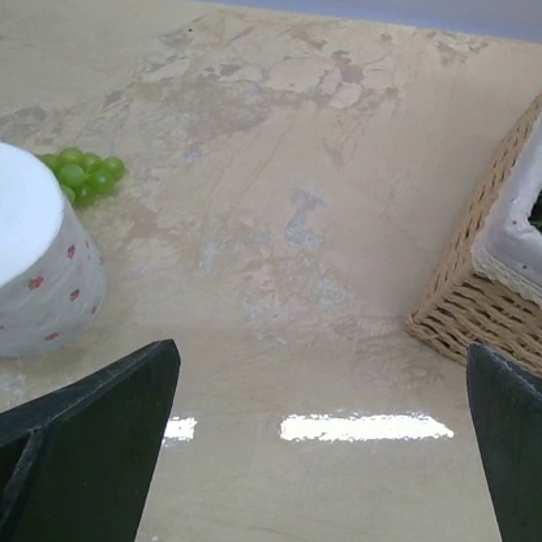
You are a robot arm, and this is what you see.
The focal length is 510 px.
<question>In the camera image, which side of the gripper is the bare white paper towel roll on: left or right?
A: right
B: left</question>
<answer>B</answer>
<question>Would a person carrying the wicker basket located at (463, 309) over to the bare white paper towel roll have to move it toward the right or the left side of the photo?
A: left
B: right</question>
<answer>A</answer>
